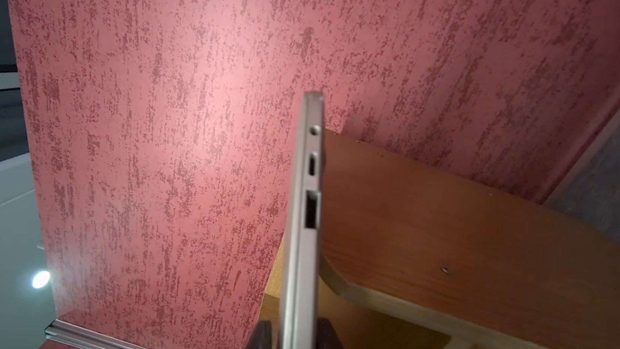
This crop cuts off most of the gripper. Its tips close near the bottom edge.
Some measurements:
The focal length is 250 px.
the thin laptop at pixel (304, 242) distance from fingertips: 37 millimeters
